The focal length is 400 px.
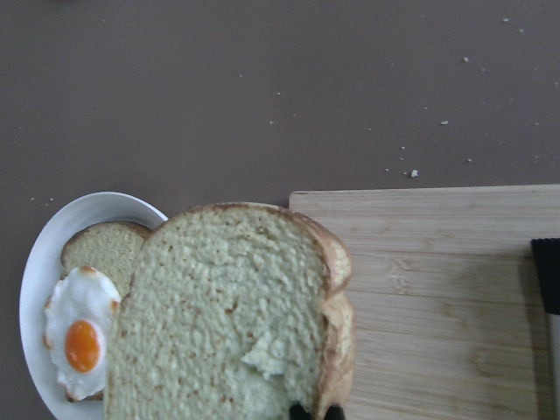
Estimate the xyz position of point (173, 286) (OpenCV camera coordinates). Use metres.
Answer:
(-0.041, 0.030, 0.154)

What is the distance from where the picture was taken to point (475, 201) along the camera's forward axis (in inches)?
8.83

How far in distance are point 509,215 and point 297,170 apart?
0.463 ft

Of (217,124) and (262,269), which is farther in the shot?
(217,124)

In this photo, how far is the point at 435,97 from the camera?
26.1 cm

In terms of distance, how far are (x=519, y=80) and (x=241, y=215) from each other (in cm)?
19.8

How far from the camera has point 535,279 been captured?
209 millimetres

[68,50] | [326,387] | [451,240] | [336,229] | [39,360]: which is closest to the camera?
[326,387]

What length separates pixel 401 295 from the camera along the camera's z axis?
0.235 meters

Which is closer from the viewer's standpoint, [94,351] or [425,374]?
[425,374]

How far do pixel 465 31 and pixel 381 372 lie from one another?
0.216 metres

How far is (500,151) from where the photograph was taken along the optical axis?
0.797 ft

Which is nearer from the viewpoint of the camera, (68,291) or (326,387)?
(326,387)

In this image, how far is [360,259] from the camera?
24.8 centimetres

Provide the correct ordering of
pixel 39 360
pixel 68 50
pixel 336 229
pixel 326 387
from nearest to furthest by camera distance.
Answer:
1. pixel 326 387
2. pixel 336 229
3. pixel 39 360
4. pixel 68 50

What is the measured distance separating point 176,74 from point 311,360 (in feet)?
0.966

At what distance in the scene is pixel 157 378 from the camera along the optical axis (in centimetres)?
14.9

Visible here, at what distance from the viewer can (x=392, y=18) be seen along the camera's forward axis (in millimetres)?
275

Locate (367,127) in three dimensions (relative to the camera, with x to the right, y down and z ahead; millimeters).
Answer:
(60, -56, 277)

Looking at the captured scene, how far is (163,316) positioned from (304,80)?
209 millimetres

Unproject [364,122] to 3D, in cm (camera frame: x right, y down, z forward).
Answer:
(5.7, -6.0, 27.9)

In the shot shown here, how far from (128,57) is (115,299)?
0.221m

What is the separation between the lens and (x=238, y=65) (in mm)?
324
